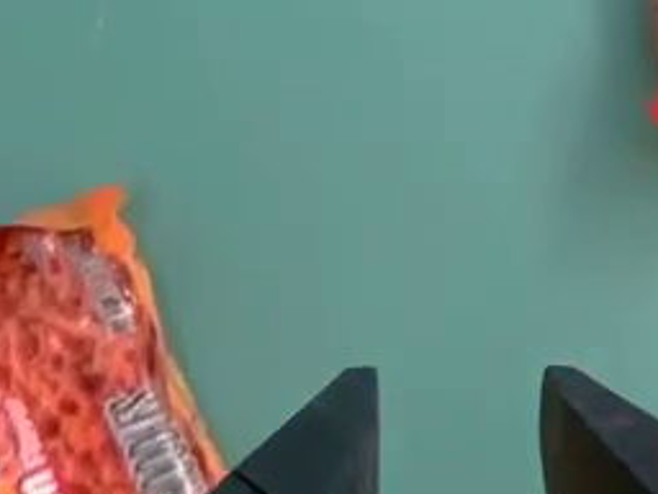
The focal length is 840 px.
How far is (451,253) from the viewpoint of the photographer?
241 mm

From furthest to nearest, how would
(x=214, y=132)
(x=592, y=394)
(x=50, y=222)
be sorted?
(x=214, y=132) → (x=50, y=222) → (x=592, y=394)

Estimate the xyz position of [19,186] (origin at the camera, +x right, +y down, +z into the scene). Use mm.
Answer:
(-86, -17, 244)

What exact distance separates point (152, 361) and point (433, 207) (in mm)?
92

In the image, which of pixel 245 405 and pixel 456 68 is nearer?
pixel 245 405

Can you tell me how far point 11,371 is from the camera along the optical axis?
0.631 ft

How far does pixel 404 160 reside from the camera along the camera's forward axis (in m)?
0.250

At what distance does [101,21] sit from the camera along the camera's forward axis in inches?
10.24

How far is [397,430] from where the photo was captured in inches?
8.90

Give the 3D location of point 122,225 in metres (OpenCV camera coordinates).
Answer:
(-0.054, -0.006, 0.226)

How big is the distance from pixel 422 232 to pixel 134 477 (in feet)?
0.342

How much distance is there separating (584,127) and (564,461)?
179 mm

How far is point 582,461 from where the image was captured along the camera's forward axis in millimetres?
89

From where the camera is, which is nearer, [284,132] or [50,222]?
[50,222]

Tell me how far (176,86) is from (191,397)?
92mm

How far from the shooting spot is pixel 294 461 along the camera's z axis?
3.08 inches

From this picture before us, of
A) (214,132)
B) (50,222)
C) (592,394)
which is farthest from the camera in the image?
(214,132)

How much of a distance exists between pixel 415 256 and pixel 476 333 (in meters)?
0.028

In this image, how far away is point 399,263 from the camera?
0.787 ft

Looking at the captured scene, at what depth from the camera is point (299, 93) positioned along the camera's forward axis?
0.836ft

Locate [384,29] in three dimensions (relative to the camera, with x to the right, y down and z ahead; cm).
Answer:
(1.8, -6.7, 26.2)

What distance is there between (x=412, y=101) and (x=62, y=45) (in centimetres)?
10.5

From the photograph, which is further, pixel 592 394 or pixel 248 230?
pixel 248 230
